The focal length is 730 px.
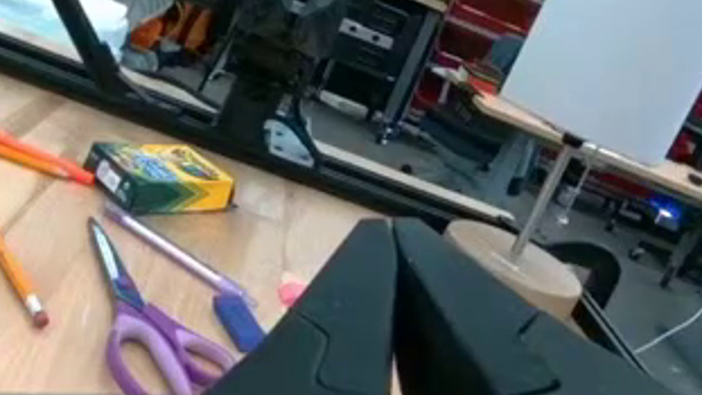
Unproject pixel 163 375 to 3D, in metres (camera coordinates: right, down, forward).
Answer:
(-0.101, 0.095, 0.398)

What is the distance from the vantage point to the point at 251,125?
757 mm

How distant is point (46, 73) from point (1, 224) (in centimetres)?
30.1

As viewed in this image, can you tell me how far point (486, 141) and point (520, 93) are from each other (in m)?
3.070

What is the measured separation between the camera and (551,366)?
65 mm

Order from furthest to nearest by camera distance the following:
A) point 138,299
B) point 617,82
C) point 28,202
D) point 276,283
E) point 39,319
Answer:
point 617,82 → point 276,283 → point 28,202 → point 138,299 → point 39,319

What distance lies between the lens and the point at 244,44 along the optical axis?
2.331 ft

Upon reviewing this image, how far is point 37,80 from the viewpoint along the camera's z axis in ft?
2.338

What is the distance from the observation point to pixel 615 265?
0.841 meters

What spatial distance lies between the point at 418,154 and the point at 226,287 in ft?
11.732

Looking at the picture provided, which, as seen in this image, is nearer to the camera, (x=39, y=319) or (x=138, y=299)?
(x=39, y=319)

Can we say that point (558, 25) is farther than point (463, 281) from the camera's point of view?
Yes

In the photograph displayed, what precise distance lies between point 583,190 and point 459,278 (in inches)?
179.03

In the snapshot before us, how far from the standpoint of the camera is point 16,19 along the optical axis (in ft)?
6.991

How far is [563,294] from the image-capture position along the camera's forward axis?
68.7 centimetres

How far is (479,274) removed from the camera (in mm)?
87

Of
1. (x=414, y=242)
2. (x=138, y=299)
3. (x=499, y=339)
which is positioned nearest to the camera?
(x=499, y=339)

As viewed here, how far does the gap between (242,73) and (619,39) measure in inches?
14.14

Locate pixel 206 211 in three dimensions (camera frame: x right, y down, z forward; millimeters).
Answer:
(-121, 11, 610)

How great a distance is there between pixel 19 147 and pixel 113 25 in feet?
6.064

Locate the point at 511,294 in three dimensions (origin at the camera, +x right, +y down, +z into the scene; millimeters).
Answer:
(17, 10, 81)

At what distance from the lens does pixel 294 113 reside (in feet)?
2.592

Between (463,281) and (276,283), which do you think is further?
(276,283)
